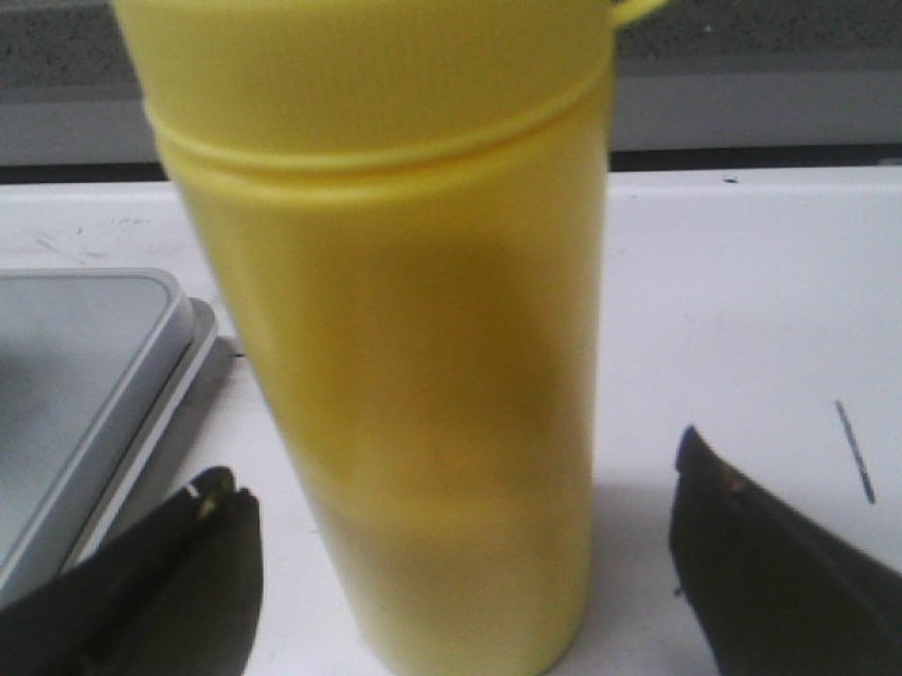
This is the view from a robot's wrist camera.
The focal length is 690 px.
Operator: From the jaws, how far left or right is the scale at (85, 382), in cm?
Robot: Just about 11.2 centimeters to the left.
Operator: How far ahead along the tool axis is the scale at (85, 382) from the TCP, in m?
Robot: 0.094 meters from the fingertips.
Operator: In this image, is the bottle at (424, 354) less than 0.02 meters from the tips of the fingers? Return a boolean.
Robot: false
